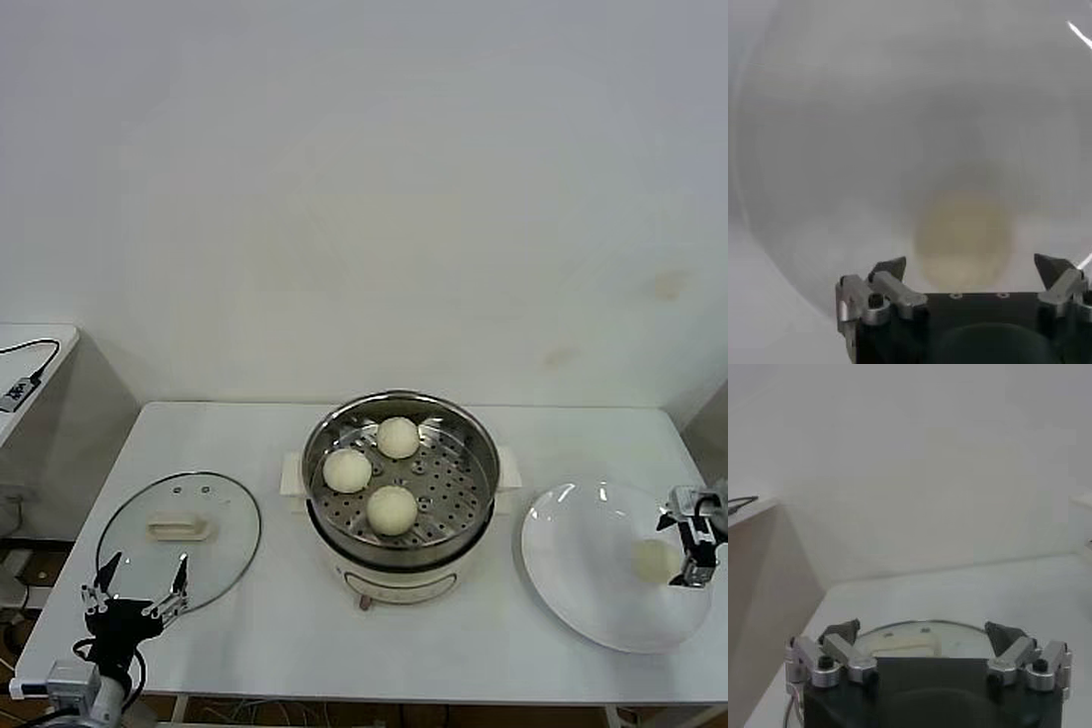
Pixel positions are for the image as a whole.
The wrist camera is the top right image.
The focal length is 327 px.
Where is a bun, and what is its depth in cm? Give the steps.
Pixel: (965, 236)
Edge pixels: (913, 241), (1011, 241)
Apparent size = 1011 - 913 = 98 px
Actual size ≈ 8.4 cm
Depth = focal length · actual size / apparent size = 327 · 8.4 / 98 = 28.0 cm
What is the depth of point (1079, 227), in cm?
29.1
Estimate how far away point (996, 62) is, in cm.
26.2
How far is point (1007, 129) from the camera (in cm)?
27.0
